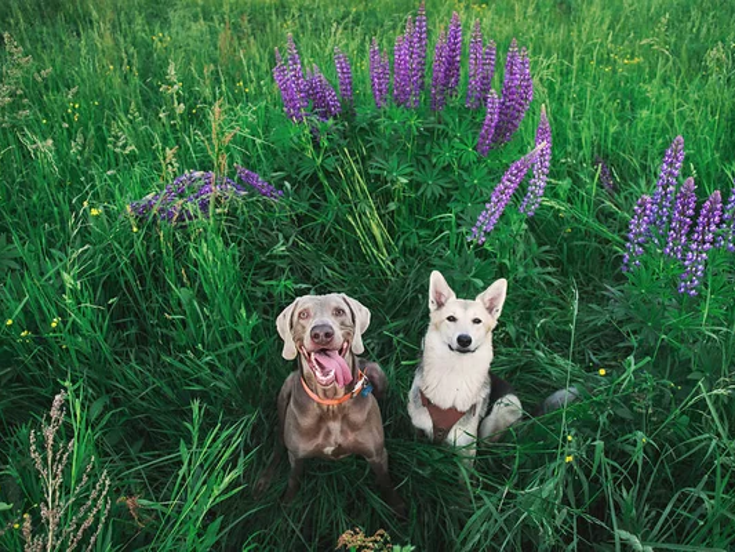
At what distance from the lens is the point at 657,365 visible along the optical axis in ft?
8.23

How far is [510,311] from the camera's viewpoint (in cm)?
287

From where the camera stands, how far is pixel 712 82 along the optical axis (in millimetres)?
4276

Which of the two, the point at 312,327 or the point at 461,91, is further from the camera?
the point at 461,91

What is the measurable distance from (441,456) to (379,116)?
207 cm

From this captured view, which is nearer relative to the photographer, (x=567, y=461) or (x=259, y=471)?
(x=567, y=461)

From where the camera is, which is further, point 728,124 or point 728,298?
point 728,124

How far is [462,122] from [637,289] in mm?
1397

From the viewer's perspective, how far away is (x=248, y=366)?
8.72ft

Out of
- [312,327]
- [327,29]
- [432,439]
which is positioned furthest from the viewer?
[327,29]

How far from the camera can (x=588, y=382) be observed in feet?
7.99

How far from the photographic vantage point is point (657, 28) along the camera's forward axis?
511 centimetres

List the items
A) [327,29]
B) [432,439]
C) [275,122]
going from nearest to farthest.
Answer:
[432,439], [275,122], [327,29]

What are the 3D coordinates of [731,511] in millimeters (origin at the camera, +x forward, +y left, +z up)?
(1919, -1260, -814)

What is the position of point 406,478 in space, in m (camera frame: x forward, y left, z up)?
(2.34, -0.16, -0.85)

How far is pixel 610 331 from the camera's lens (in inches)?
113

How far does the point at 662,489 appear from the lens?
2.09 m

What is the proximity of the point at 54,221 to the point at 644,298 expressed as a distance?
317cm

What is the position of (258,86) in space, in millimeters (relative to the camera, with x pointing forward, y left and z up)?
(4512, 875, 1525)

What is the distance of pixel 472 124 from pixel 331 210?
3.40 feet

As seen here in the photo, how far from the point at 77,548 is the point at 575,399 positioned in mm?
1937

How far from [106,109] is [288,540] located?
341 centimetres

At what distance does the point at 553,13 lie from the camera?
19.5 ft
